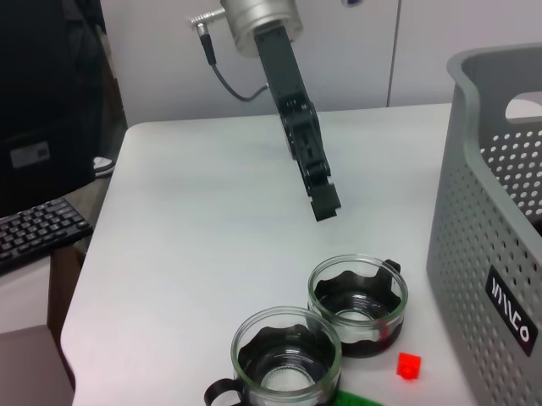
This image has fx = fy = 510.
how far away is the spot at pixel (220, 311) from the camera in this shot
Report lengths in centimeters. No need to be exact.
It's 44 cm away.

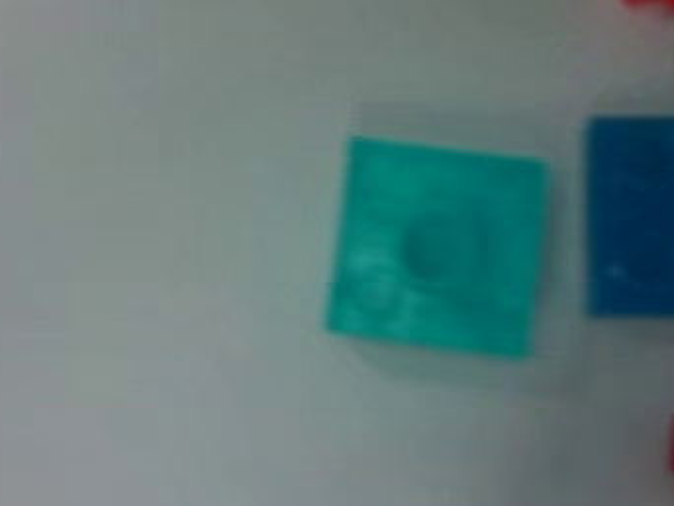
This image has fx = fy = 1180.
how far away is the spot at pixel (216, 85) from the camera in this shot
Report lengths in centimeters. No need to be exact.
It's 20 cm away.

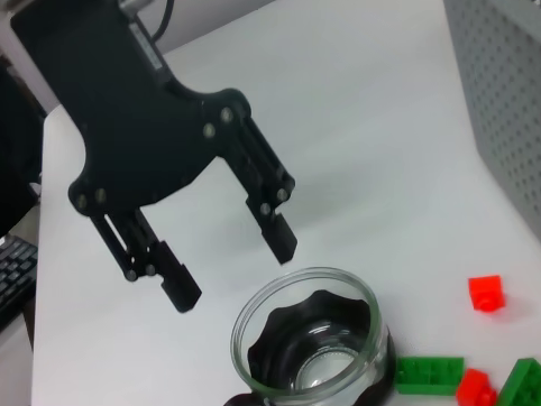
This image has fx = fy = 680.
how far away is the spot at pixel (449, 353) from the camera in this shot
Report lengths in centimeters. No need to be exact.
It's 34 cm away.

